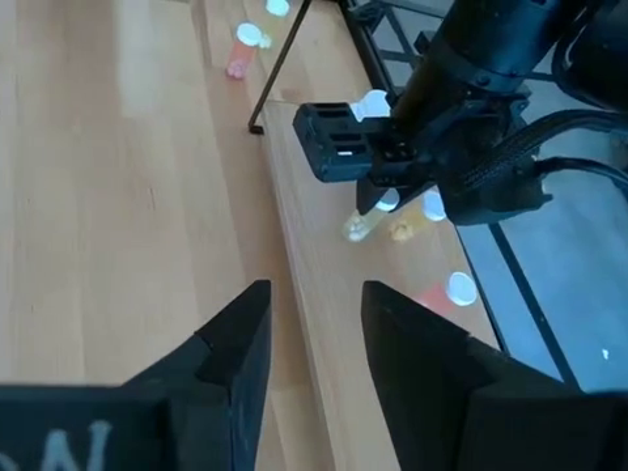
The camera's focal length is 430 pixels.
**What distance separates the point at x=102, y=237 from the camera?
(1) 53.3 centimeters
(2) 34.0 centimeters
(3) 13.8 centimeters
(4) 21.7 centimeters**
(2)

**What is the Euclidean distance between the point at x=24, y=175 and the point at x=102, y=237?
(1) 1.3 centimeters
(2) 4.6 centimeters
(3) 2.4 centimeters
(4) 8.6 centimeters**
(4)

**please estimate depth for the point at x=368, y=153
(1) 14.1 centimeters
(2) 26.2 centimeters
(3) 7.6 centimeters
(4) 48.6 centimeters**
(2)

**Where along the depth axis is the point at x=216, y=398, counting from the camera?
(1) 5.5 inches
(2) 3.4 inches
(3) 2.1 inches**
(3)

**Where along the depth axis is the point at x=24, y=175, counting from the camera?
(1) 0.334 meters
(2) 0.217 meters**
(1)

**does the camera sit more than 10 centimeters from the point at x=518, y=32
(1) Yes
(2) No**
(1)

